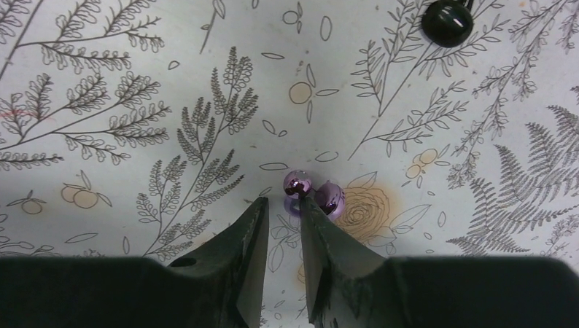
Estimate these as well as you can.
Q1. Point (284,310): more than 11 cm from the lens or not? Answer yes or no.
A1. Yes

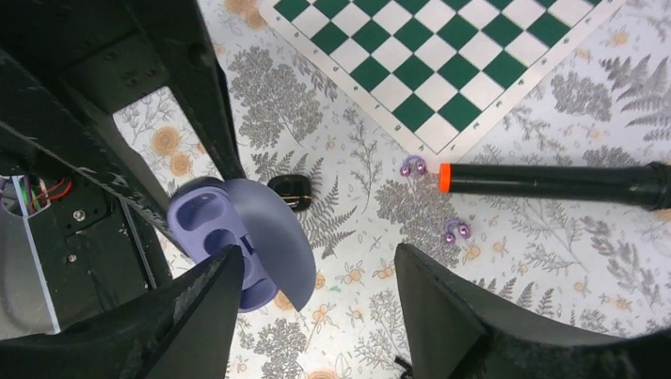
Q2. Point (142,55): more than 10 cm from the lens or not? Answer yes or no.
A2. Yes

